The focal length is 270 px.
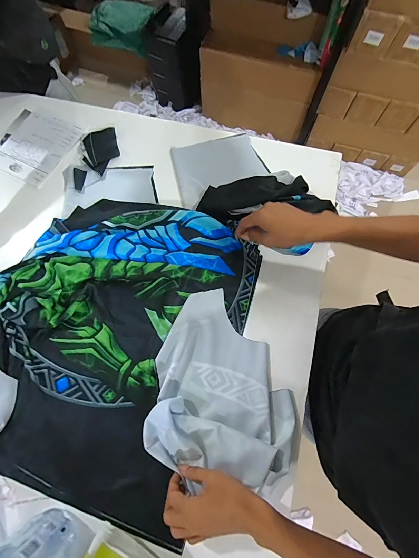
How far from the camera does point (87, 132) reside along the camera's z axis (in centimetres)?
67.4

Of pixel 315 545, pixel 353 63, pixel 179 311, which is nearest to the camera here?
pixel 315 545

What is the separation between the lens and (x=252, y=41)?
139.9cm

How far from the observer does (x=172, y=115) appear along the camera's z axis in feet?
5.924

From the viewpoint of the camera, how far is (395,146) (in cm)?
147.2

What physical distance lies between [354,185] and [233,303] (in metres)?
1.473

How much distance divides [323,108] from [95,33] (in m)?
1.697

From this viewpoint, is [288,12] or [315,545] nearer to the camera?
[315,545]

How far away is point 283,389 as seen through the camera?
1.566 ft

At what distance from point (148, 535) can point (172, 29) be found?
2.043m

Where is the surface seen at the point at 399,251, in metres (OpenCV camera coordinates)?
(0.278, -0.040, 0.391)

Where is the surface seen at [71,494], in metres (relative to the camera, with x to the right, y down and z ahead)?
(-0.229, 0.358, 0.442)

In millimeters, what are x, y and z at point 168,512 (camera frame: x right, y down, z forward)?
(-59, 333, 381)

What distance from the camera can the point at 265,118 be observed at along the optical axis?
161.5 cm

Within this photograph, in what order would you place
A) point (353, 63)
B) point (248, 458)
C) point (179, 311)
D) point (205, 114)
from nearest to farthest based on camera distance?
point (248, 458), point (179, 311), point (353, 63), point (205, 114)

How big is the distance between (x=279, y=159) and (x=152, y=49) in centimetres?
141.8

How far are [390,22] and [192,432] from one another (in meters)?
1.530

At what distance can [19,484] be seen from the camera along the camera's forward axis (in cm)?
45.6

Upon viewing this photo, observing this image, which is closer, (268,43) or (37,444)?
(37,444)

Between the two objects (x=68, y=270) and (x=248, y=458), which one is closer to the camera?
(x=248, y=458)

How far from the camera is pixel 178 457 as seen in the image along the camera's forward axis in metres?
0.430

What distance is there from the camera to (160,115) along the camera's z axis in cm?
179.1

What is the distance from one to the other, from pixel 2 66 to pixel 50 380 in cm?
75.1
